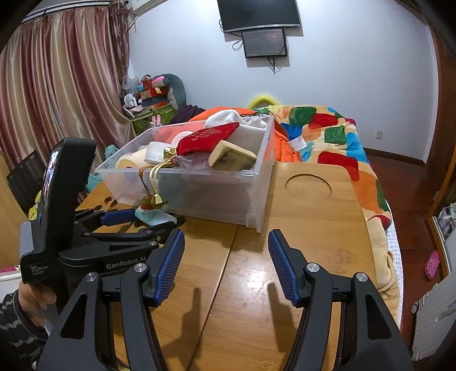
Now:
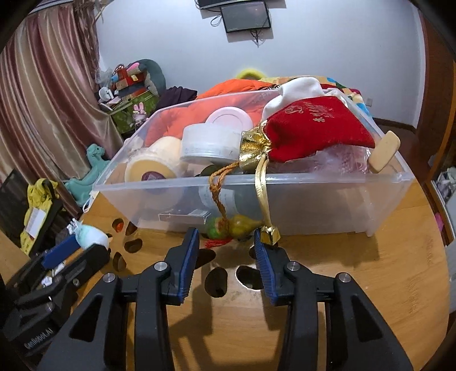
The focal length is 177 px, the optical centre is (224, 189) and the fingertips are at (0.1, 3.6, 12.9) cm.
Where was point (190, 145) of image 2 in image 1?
[149, 153]
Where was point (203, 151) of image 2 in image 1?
[155, 157]
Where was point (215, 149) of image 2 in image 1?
[161, 157]
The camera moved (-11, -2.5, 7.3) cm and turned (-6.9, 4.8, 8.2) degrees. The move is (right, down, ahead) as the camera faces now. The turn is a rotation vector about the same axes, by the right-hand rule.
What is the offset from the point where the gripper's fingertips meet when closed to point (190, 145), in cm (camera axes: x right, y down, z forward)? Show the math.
Match in image 1: (149, 153)
Lens distortion: too large to triangulate
Depth by eye ≈ 14.6 cm
Right of the camera ≈ -2.9 cm
Down from the camera ≈ -3.8 cm
From the fingertips = (right, down, depth) - fingertips = (-2.9, -3.8, 14.6) - (0.1, 3.6, 12.9) = (-3.0, -7.4, 1.7) cm
Would the fingertips close on that exact spot? no
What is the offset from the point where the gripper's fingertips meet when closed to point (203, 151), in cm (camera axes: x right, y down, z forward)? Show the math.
Match in image 1: (155, 157)
Lens distortion: too large to triangulate
Depth by eye ≈ 14.1 cm
Right of the camera = (x - centre x) · depth / focal length = (203 - 224) · 14.1 / 177 = -1.7 cm
Down from the camera = (y - centre y) · depth / focal length = (151 - 189) · 14.1 / 177 = -3.0 cm
From the fingertips = (right, down, depth) - fingertips = (-1.7, -3.0, 14.1) - (0.1, 3.6, 12.9) = (-1.8, -6.6, 1.2) cm
Would the fingertips close on that exact spot? no
